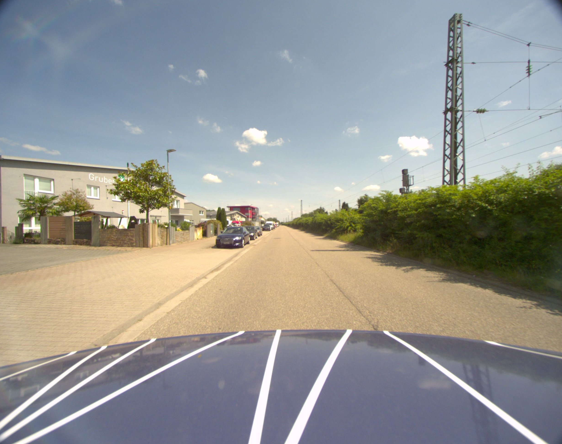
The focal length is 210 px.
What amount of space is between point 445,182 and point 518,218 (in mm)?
6007

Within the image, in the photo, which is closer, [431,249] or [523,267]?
[523,267]

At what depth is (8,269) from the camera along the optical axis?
7202 mm

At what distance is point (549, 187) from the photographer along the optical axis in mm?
4614

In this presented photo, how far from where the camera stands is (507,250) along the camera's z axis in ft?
17.4

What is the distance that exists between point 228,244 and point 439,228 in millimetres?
10821

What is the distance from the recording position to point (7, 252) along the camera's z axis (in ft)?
36.5

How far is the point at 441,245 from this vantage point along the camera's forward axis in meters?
7.23

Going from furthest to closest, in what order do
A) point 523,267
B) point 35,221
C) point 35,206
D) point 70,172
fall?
point 70,172 > point 35,221 > point 35,206 > point 523,267

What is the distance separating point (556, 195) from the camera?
4376 millimetres

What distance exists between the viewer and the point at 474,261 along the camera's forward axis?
5881 mm

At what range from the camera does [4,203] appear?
14.6m

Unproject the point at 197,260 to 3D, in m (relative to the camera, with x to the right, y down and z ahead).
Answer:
(-3.84, 1.78, 9.50)

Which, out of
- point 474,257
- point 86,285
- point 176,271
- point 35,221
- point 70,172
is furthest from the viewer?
point 70,172

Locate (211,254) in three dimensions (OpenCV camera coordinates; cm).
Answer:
(-394, 181, 1165)

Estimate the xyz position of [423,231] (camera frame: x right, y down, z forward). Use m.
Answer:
(5.44, 0.37, 8.02)

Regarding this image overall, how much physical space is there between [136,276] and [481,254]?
10367mm

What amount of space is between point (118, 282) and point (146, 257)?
4.43 m

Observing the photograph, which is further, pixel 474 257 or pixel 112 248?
pixel 112 248

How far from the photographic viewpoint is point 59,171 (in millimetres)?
17759

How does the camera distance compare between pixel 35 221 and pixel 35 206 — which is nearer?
pixel 35 206

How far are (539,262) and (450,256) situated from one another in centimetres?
166

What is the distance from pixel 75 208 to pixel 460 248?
2170cm
